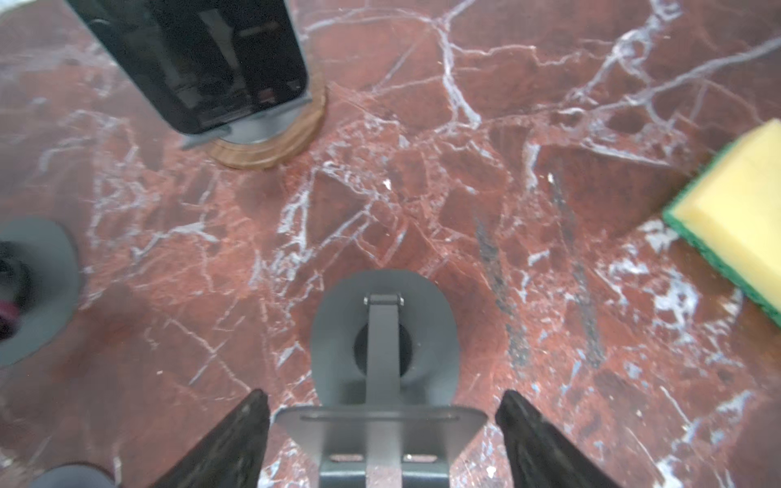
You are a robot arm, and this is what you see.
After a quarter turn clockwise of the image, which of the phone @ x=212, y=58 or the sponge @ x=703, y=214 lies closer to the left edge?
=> the sponge
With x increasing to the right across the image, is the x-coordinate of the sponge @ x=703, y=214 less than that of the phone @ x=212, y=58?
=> no
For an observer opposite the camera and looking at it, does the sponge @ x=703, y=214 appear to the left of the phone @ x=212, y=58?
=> yes
